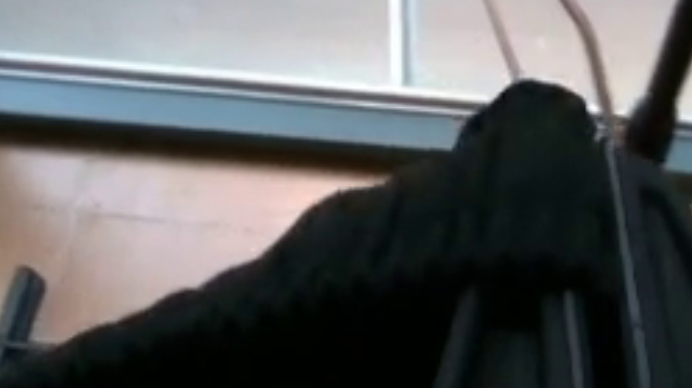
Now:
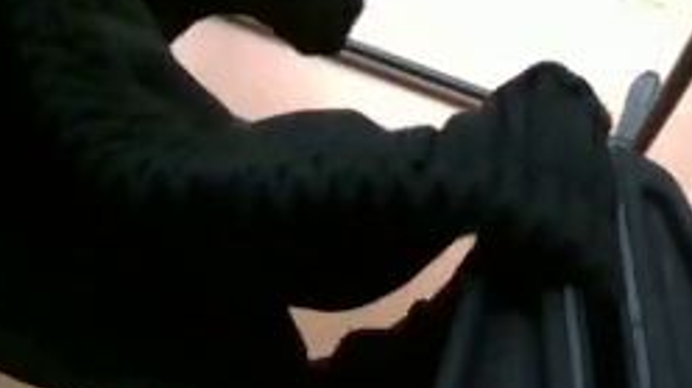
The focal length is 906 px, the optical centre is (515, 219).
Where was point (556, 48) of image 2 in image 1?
hidden
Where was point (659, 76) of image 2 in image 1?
hidden
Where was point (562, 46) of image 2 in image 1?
hidden
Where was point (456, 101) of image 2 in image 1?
out of view
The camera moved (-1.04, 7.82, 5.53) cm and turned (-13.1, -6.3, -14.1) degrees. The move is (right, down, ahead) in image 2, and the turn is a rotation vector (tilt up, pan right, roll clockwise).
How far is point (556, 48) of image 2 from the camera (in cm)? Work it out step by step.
Same point in image 1: hidden, so can't triangulate
Estimated depth: about 131.2 cm
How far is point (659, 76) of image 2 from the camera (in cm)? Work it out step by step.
Same point in image 1: hidden, so can't triangulate
Estimated depth: about 127.8 cm
